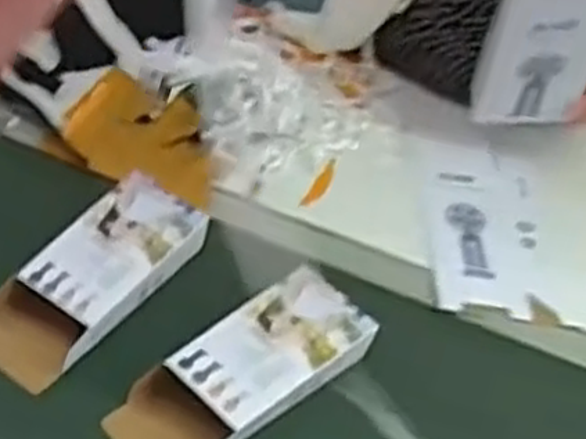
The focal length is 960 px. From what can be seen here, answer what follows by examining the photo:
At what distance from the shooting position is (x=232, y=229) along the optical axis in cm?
103.4

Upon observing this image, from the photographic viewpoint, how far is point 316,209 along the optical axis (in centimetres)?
108.5

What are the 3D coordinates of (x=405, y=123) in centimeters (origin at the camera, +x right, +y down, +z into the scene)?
(12.2, -10.8, 116.7)

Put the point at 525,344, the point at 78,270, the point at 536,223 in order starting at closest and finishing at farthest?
the point at 78,270 → the point at 525,344 → the point at 536,223

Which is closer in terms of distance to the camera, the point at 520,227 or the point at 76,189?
the point at 76,189

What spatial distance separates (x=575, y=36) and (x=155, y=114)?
17.32 inches

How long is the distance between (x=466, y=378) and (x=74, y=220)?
428 mm

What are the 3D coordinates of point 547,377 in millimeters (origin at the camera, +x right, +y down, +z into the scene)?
(242, 156, 1009)

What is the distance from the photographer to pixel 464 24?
115.1cm

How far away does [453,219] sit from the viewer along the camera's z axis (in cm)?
109.8

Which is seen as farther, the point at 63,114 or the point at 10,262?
the point at 63,114

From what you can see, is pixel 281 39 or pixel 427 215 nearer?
pixel 427 215

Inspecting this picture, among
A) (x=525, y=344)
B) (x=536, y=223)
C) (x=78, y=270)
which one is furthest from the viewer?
(x=536, y=223)

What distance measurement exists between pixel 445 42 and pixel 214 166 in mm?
303

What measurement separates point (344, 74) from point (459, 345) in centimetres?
37.1

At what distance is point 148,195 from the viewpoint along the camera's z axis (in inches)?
38.56

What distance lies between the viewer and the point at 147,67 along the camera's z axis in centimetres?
113.9

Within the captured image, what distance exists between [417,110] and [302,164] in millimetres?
168

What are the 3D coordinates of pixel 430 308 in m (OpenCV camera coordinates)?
(0.134, 0.091, 1.027)

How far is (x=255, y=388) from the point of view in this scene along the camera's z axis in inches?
33.37

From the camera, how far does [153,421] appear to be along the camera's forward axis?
837mm

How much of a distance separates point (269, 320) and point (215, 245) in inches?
5.85

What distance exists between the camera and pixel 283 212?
3.517ft
